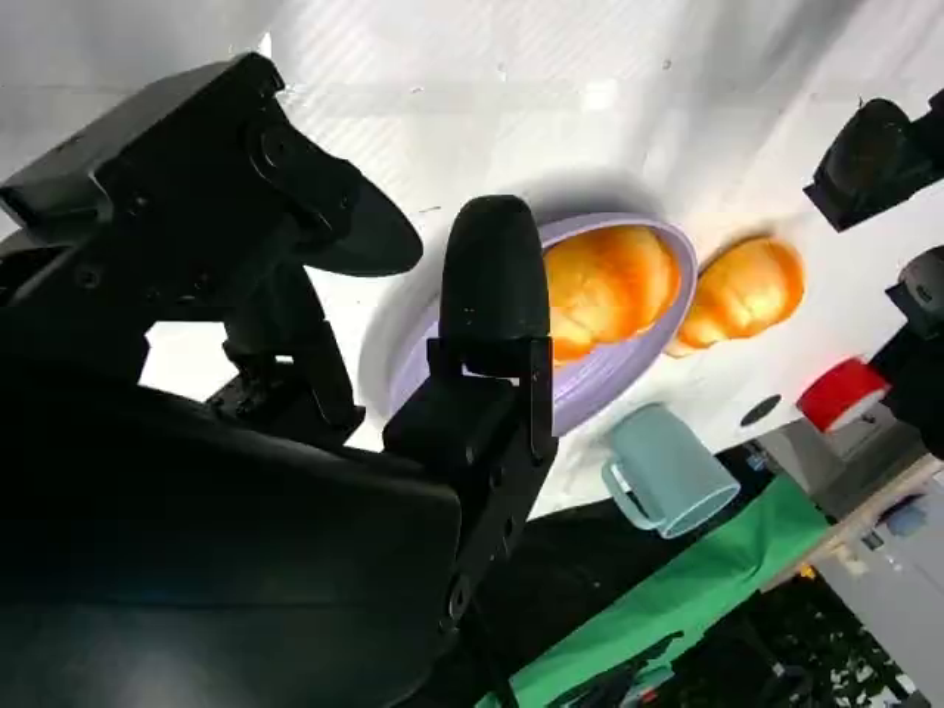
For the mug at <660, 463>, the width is 11.2 centimeters.
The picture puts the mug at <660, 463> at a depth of 47.0 centimeters.
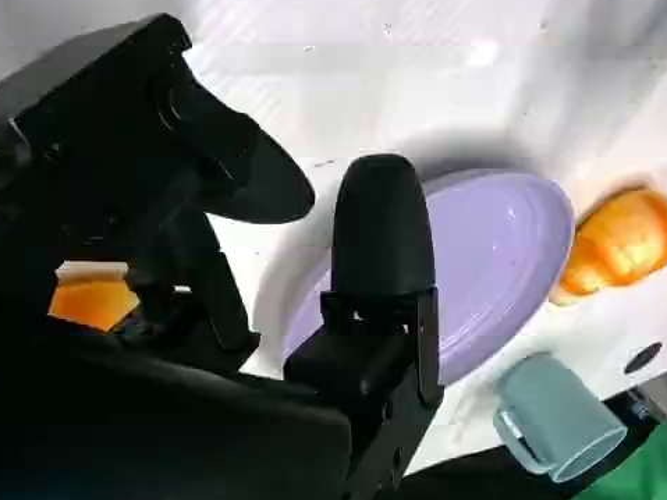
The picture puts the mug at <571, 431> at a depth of 44.4 centimeters.
